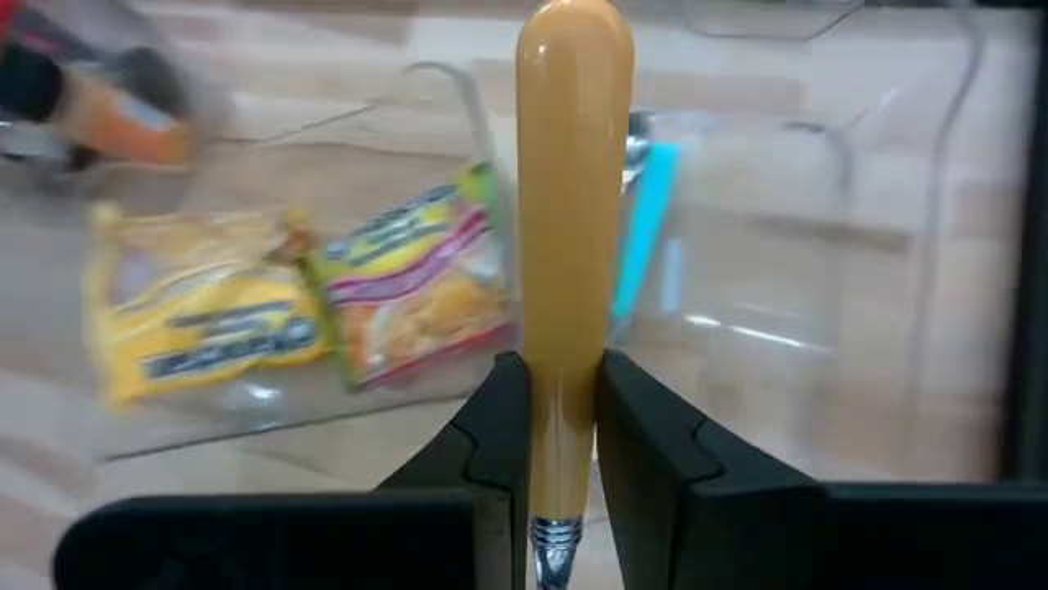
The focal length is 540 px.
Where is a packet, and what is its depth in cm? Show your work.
Location: (202, 310)
Edges: (186, 215), (213, 380)
Span in pixels = √((213 − 186)² + (380 − 215)²) = 167 px
Actual span ≈ 10.4 cm
Distance from the camera = focal length × actual span / span in pixels = 540 × 10.4 / 167 = 33.6 cm
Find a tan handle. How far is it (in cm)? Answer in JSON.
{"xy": [577, 41], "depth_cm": 8.0}
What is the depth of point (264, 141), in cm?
41.9
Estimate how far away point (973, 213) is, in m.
0.29
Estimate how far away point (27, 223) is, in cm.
46.6
